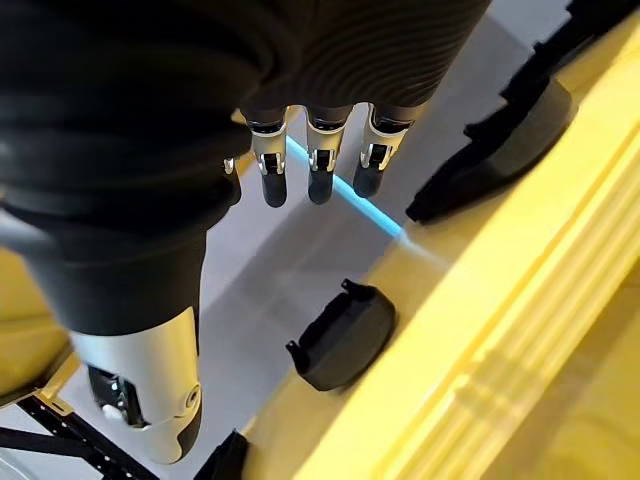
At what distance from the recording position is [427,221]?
48.8 centimetres

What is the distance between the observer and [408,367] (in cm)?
22.8

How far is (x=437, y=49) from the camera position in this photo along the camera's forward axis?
0.074 m

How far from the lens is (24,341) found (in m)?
0.454

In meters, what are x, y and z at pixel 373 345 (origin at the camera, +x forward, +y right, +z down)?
(0.281, 0.062, 0.080)

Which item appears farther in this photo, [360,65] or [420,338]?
[420,338]

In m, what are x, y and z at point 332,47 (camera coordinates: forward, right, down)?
(0.068, 0.006, -0.045)

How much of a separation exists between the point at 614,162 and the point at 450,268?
0.130 m

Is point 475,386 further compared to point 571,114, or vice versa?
point 571,114

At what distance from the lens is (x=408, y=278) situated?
1.224 feet

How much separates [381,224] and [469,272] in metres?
0.664

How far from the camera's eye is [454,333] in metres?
0.207

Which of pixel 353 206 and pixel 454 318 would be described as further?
pixel 353 206

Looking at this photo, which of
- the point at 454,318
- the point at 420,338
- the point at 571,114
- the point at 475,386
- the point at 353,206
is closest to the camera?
the point at 475,386

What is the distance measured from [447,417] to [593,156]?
0.649 feet

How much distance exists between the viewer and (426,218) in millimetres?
453

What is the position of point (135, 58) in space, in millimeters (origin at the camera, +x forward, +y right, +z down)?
(42, -22, -26)

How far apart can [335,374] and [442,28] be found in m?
0.266

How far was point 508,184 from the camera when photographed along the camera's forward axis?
0.306 metres

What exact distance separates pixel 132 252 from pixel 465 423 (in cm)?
18.8

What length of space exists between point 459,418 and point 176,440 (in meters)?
0.153

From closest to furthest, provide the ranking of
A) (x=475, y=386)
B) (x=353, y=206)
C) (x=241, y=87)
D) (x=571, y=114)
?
(x=241, y=87), (x=475, y=386), (x=571, y=114), (x=353, y=206)

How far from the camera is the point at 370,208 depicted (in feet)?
2.954
